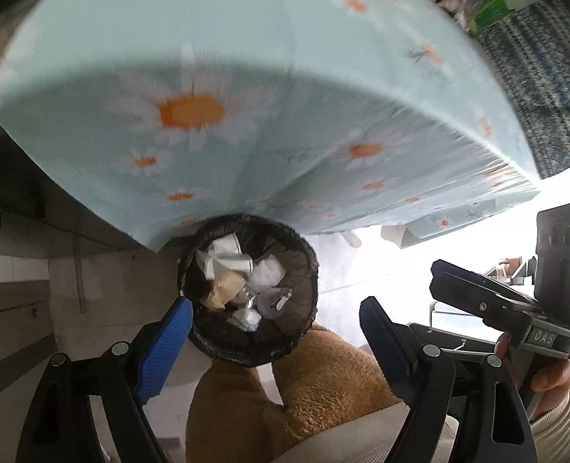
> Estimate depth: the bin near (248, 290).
~45 cm
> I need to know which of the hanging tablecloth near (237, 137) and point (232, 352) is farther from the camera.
Point (232, 352)
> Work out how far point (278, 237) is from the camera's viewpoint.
~44 cm
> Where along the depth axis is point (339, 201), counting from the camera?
~30 cm
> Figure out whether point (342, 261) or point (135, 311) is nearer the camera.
Point (135, 311)
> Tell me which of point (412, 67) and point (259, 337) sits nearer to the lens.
Point (412, 67)
